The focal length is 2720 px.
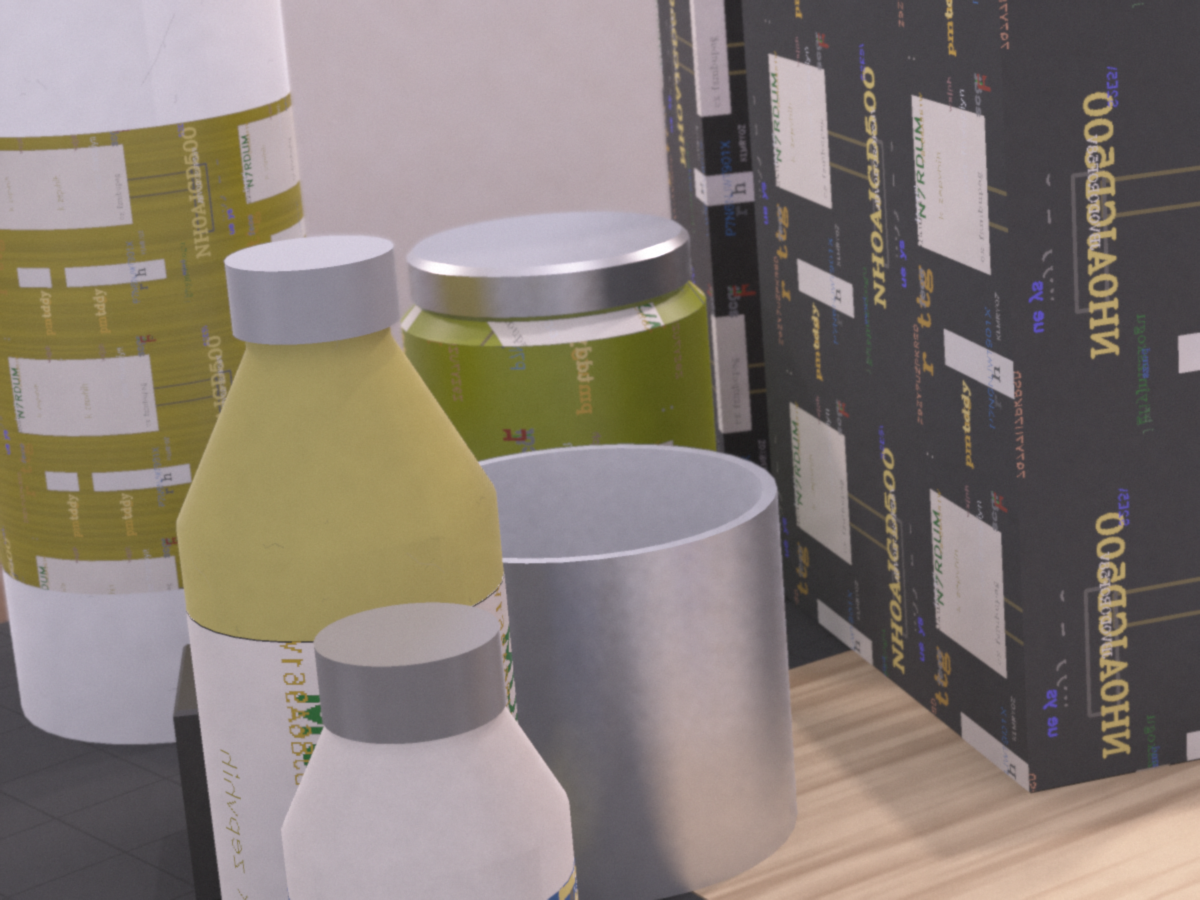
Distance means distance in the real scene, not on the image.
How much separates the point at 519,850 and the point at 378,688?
3.4 centimetres

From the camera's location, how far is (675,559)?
1.828 ft

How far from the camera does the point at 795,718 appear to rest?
667 mm

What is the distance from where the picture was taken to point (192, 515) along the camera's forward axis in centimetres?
48.2

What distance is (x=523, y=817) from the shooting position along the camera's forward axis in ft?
1.415

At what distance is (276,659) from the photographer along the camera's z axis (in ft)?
1.553

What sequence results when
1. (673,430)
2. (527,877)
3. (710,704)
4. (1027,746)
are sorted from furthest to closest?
(673,430), (1027,746), (710,704), (527,877)

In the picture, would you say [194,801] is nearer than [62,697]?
Yes

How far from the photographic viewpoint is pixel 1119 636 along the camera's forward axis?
0.608 m

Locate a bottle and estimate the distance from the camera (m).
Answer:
[315,523], 0.468 m

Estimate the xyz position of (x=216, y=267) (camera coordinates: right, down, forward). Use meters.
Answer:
(-0.093, -0.044, 0.662)

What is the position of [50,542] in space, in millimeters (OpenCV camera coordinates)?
(-137, 23, 678)

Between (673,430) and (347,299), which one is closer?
(347,299)

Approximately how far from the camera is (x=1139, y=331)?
591 mm

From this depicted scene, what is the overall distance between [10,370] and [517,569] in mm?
178

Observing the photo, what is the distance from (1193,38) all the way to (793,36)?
0.131 meters

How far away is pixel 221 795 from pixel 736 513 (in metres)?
0.166

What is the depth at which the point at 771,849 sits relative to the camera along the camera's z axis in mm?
590
